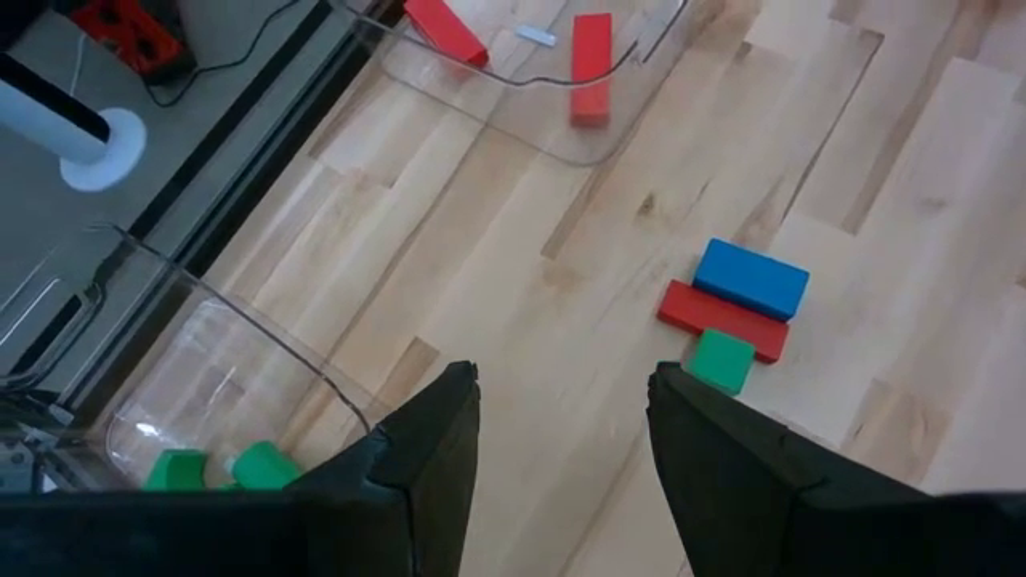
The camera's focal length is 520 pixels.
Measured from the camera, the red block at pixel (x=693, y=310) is 32.0 cm away.
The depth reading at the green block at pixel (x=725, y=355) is 29.7 cm.
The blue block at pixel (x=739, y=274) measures 3.2 cm across.
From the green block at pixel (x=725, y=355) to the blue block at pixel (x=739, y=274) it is 5.0 cm.
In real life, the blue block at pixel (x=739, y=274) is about 5.9 cm long.
